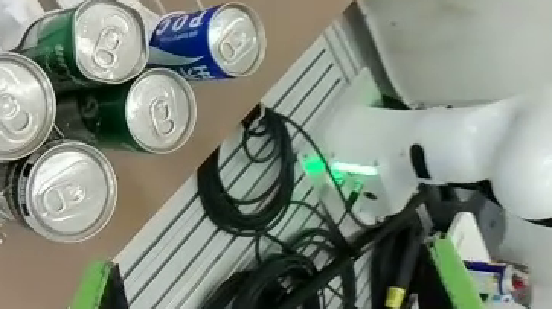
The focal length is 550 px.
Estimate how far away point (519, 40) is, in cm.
183.7
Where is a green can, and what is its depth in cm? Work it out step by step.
Pixel: (92, 44)
Opposite edges: (75, 8), (90, 86)
Size in pixels = sqrt((90 - 75)^2 + (86 - 8)^2) = 79 px
True size ≈ 4.4 cm
Depth = focal length * true size / size in pixels = 550 * 4.4 / 79 = 30.6 cm
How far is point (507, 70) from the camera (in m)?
1.937
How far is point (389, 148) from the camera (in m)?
0.797
